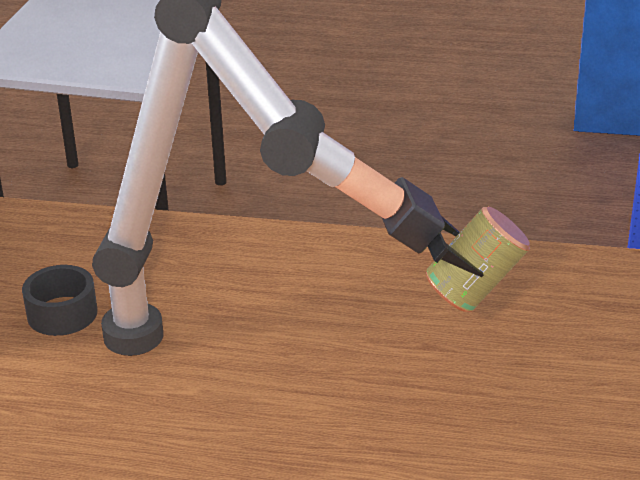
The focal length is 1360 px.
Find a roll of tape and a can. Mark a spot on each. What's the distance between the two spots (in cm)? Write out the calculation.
Roll of tape: pixel (64, 311), depth ≈ 178.3 cm
Can: pixel (485, 252), depth ≈ 157.9 cm
Difference across the image ≈ 53.2 cm
Depth difference = 178.3 − 157.9 = 20.4 cm
Total distance = √(difference across the image² + depth difference²) = √(53.2² + 20.4²) = 57.0 cm
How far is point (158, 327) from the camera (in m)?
1.765
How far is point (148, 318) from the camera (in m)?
1.772
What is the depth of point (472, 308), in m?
1.620
